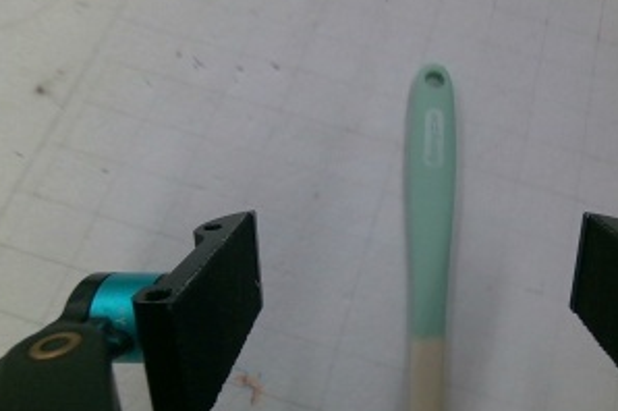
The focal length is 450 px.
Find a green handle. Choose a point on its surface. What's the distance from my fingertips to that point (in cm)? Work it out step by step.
Where the fingertips would meet: at (412, 247), depth ~ 11.4 cm
Green handle: at (430, 173), depth ~ 16.8 cm
Forward = object depth - fingertip depth = 16.8 - 11.4 = 5.4 cm
Right of the fingertips ~ 1.1 cm
Down from the fingertips ~ -2.4 cm
Total distance = sqrt(forward**2 + right**2 + down**2) = sqrt(5.4**2 + 1.1**2 + (-2.4)**2) = 6.0 cm
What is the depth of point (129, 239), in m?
0.156
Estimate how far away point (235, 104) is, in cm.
17.4
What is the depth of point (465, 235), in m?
0.165
